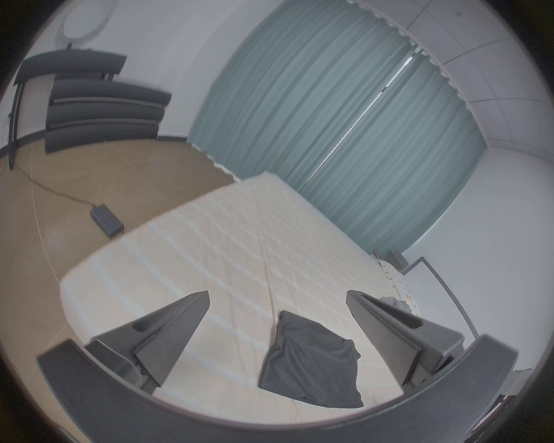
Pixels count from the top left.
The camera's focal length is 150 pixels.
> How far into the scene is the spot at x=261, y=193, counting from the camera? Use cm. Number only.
82.1
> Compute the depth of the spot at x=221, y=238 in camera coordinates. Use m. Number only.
0.406
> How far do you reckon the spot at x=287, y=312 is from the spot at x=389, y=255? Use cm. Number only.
212.5
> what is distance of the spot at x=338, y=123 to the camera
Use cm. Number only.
127.8
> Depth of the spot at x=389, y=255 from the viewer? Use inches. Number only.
69.3
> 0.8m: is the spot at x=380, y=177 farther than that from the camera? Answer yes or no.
Yes
